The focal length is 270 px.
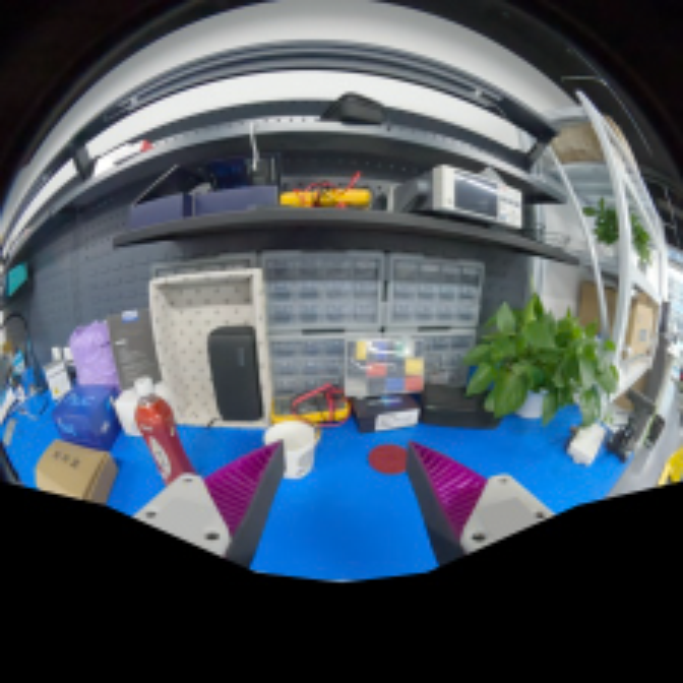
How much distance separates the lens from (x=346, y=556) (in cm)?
28.1

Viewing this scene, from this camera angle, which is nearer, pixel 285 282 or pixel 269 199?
pixel 269 199

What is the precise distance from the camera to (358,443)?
1.768 feet

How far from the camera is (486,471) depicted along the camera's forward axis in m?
0.430

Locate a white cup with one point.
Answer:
(297,446)

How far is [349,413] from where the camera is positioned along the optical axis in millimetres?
632

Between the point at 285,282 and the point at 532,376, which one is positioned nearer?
the point at 532,376

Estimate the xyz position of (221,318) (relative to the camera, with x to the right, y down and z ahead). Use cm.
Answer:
(-27.6, -4.8, 55.7)

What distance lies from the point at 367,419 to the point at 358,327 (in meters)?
0.215

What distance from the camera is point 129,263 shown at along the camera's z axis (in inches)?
24.46

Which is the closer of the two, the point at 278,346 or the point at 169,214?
the point at 169,214

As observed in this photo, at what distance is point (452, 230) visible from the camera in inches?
17.47

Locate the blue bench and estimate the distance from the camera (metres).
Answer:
(336, 525), 0.338 metres

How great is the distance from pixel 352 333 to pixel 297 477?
1.144 ft

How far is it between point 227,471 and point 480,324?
3.127 ft

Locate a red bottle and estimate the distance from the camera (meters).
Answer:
[163, 434], 0.307 meters

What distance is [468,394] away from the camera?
58.5 cm

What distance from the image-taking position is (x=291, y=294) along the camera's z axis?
58.3 centimetres

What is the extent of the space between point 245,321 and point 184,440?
31.4 cm

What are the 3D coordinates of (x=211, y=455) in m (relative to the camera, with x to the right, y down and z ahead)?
(-0.272, 0.239, 0.465)
